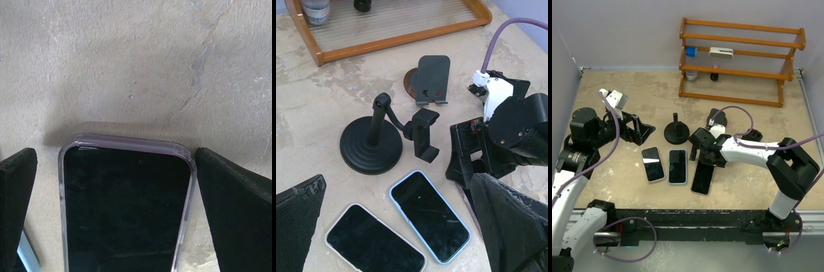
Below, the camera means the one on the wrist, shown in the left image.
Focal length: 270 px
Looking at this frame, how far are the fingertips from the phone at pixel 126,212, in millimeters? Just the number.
39
